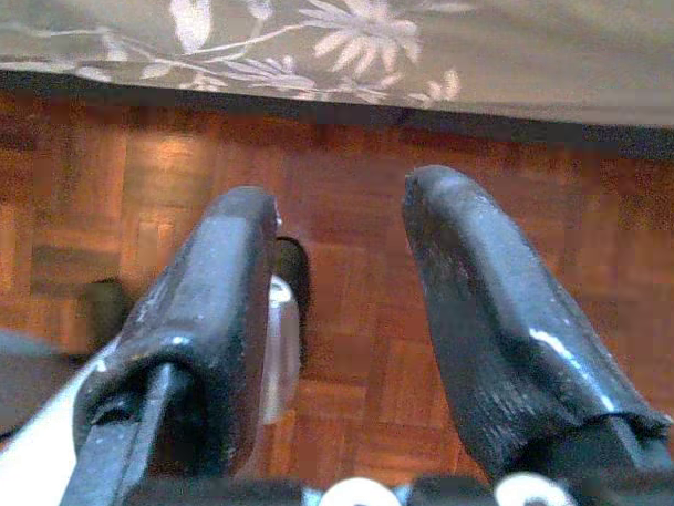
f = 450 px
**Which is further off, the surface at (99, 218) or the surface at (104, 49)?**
In terms of distance to the camera, between the surface at (99, 218) and the surface at (104, 49) the larger belongs to the surface at (99, 218).

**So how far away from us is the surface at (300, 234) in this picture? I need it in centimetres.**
In this image, the depth of the surface at (300, 234) is roughly 66.6 cm.

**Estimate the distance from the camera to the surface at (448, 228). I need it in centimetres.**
Along the camera's viewing axis, the surface at (448, 228) is 7.4 cm out.

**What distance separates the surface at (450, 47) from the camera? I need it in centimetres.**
The camera's distance to the surface at (450, 47) comes out to 30.1 cm.

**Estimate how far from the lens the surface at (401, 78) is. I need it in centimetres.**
The camera sees the surface at (401, 78) at a depth of 35.5 cm.

